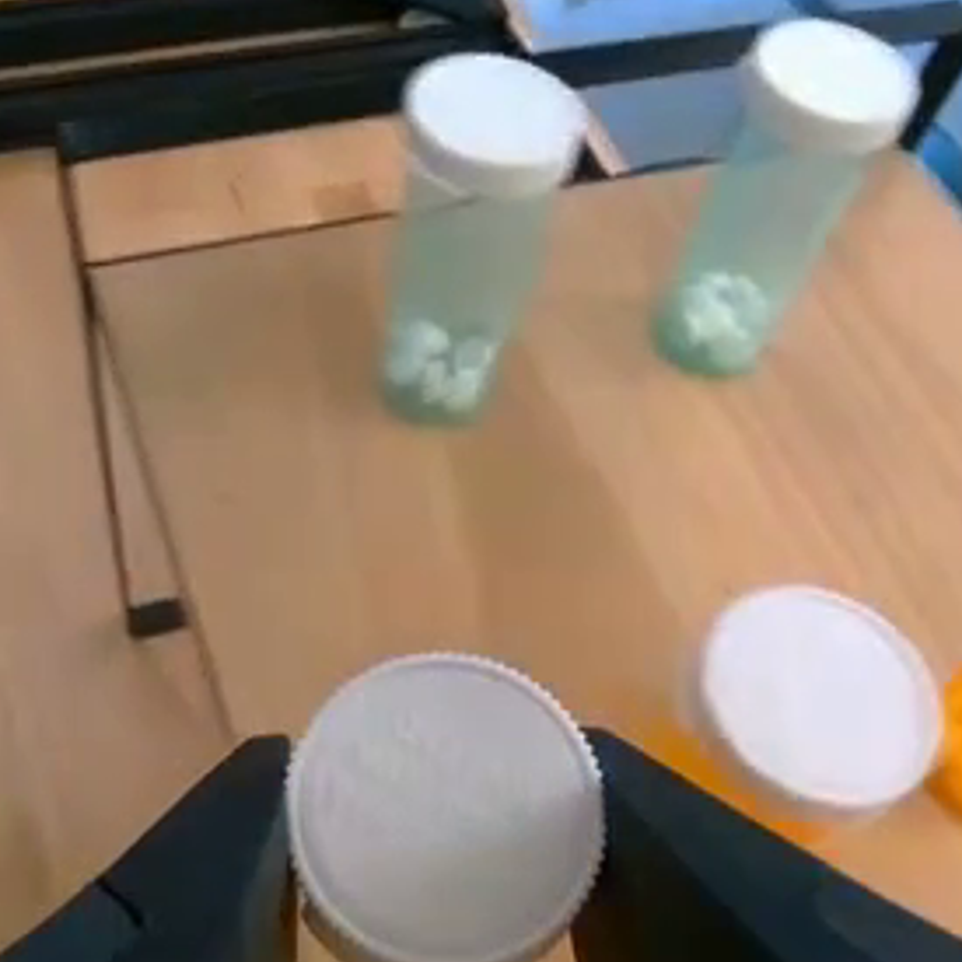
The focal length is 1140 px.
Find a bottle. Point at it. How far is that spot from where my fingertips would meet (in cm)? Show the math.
Where the fingertips would meet: at (440, 778), depth ≈ 10.9 cm
Bottle: at (834, 89), depth ≈ 18.0 cm
Ahead = object depth − fingertip depth = 18.0 − 10.9 = 7.1 cm
Right of the fingertips ≈ 7.0 cm
Down from the fingertips ≈ -9.8 cm
Distance = √(ahead² + right² + down²) = √(7.1² + 7.0² + (-9.8)²) = 14.0 cm
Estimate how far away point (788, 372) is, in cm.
23.2
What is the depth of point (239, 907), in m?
0.07
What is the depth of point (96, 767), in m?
0.33
